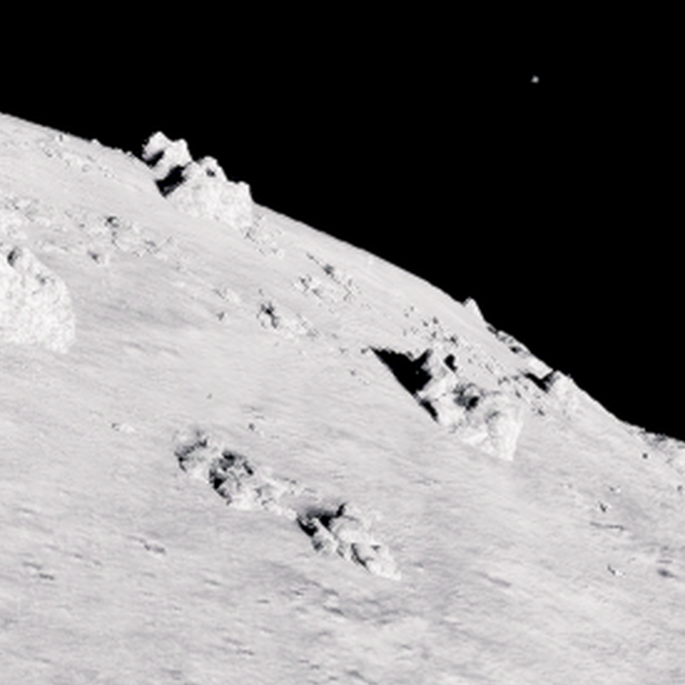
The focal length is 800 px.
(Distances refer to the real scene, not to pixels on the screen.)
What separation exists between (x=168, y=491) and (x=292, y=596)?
4.13 meters

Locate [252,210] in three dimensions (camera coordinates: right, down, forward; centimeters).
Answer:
(-697, -1026, 5959)

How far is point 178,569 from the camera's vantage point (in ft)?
60.0

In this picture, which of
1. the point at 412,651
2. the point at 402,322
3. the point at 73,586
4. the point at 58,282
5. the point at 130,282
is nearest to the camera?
the point at 73,586

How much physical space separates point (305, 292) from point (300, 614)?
30.2m

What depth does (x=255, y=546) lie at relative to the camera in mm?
20938

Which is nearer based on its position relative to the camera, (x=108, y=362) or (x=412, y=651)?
(x=412, y=651)

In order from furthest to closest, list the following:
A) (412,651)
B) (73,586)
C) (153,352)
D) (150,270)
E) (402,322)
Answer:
(402,322), (150,270), (153,352), (412,651), (73,586)

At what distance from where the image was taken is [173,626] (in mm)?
16388

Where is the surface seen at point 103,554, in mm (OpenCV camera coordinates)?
(-5096, 4317, 17319)

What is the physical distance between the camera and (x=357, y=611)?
20.7 meters

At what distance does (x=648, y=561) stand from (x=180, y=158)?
124 ft

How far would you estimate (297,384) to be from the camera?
3407 cm

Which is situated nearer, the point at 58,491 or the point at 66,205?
the point at 58,491

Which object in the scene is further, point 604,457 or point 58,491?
point 604,457

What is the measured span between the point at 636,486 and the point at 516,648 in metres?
31.5

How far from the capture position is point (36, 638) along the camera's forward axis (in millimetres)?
14087

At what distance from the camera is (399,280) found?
7148 cm

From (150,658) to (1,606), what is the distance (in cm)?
282

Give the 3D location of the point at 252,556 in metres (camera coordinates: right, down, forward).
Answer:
(-2.29, 5.04, 20.43)

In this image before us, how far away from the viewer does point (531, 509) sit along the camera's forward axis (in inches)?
1407

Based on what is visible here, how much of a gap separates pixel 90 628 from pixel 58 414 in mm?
8102

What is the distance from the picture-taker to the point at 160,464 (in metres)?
22.3
